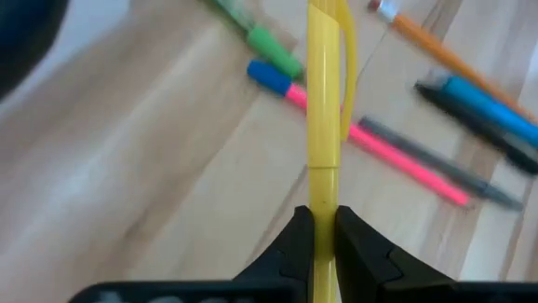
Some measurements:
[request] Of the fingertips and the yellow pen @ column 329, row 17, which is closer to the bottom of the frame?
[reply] The fingertips are closer to the bottom edge than the yellow pen @ column 329, row 17.
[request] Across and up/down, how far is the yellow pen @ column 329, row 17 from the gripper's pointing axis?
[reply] The alignment correction needed for the yellow pen @ column 329, row 17 in gripper coordinates is 1 mm to the left and 69 mm up.
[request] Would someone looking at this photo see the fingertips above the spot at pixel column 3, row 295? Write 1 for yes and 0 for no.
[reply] 1.
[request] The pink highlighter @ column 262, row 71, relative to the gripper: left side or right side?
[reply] Looks like left.
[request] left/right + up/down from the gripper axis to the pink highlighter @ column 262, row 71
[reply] You'd move 31 mm to the left and 50 mm up.
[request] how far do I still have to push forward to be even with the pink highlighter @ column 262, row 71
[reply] 77 mm or so.
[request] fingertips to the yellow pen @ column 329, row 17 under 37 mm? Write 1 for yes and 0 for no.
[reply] 0
